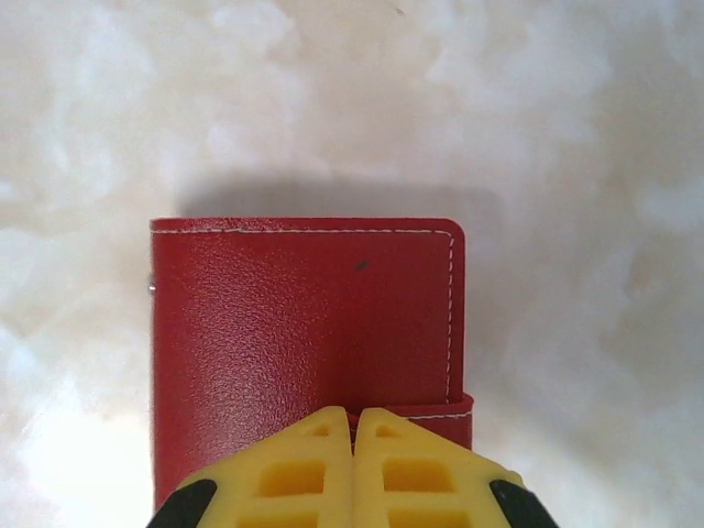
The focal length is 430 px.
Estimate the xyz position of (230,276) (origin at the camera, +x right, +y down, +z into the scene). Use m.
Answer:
(-0.027, 0.002, 0.097)

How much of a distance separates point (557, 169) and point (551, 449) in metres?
0.08

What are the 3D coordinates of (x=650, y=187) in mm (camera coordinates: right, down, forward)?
(88, -24, 126)

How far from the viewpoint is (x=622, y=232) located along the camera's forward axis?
126 millimetres

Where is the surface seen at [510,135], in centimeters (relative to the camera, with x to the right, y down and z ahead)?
(4.6, -3.8, 12.4)

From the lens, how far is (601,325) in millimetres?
126

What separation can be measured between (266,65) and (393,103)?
0.04m

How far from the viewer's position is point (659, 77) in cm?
12.5

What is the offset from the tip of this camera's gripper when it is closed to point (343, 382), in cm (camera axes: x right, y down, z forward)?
(-0.3, -1.0, 0.5)

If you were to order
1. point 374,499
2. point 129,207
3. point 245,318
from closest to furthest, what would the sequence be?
1. point 374,499
2. point 245,318
3. point 129,207

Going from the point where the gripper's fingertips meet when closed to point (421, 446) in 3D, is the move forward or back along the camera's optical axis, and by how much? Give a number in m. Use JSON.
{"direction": "back", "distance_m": 0.020}

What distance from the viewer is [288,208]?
12.1cm

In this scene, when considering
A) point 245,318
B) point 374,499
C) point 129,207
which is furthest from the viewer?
point 129,207

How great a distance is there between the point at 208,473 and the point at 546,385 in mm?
99

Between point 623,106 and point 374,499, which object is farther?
point 623,106

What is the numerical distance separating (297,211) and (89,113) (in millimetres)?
63

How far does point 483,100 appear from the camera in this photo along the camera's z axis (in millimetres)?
123

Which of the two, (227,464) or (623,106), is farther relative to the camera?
(623,106)

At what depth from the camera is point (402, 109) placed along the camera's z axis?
0.12 m

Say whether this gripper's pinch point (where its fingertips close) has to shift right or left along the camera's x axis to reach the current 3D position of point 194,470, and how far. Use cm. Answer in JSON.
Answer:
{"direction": "left", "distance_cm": 3.7}

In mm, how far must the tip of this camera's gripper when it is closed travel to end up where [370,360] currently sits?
16

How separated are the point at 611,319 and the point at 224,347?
0.358ft

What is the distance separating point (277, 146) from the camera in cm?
12.1

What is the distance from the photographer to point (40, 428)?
0.12 metres

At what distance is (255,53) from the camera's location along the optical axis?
4.71 inches

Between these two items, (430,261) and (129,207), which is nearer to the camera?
(430,261)

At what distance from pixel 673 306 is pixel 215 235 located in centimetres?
13.1
